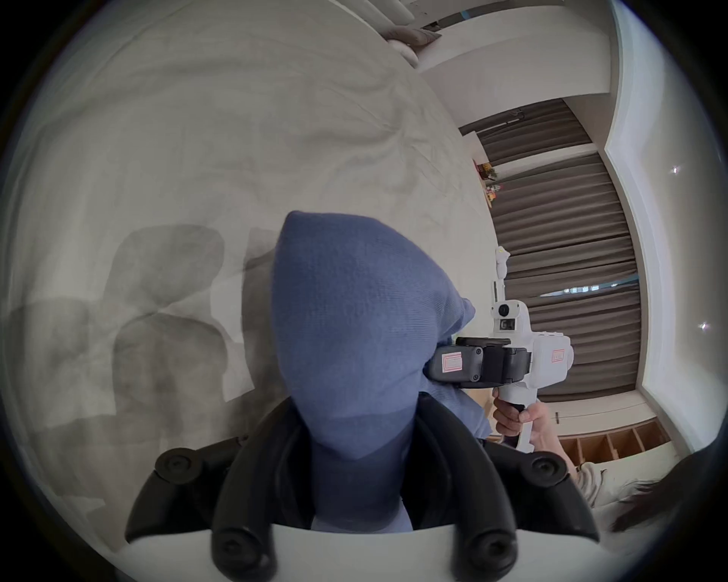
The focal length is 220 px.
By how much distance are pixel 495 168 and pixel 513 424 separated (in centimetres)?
348.1

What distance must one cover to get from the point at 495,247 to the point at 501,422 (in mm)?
681

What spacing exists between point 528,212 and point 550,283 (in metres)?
1.023

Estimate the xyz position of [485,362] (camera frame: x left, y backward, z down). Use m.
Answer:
(-0.123, -0.188, 0.071)

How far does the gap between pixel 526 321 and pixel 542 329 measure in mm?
2978

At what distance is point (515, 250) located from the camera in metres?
2.454

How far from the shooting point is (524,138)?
2.086 meters

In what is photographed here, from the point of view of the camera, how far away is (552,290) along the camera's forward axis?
211.7cm

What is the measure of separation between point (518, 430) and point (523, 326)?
0.500 feet

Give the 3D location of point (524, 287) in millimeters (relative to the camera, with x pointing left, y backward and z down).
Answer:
(-2153, -2383, -61)

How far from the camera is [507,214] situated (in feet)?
8.196

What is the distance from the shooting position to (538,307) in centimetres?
225.1

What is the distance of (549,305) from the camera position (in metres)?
2.138

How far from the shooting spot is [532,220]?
7.411ft

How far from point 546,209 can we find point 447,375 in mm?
3320

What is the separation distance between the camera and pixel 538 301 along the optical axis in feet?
7.384

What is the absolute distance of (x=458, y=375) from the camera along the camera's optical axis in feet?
0.614

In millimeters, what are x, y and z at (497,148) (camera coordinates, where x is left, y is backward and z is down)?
(-2062, -2429, -2222)
